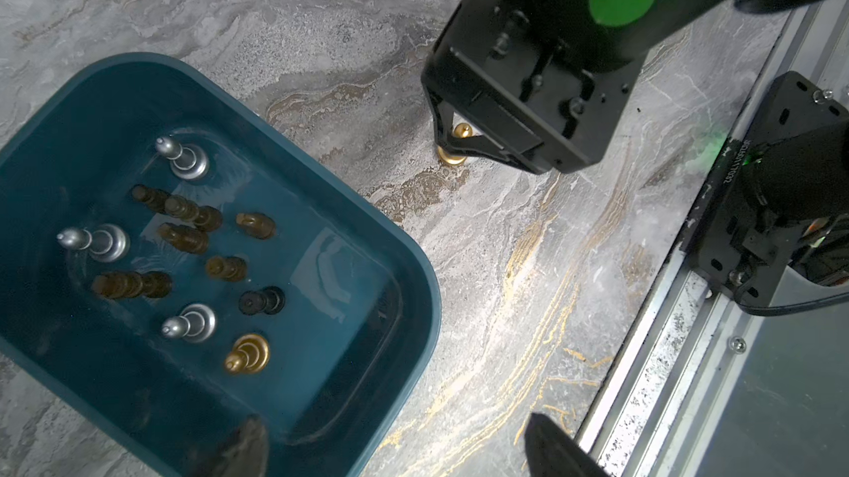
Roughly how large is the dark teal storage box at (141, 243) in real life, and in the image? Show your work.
True size ~ 24.1 cm
Edges: (9, 141), (385, 431)
Size in the image = sqrt((385 - 9)**2 + (431 - 141)**2) = 475 px
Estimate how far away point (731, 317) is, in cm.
26.7
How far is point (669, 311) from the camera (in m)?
0.265
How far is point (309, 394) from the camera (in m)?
0.230
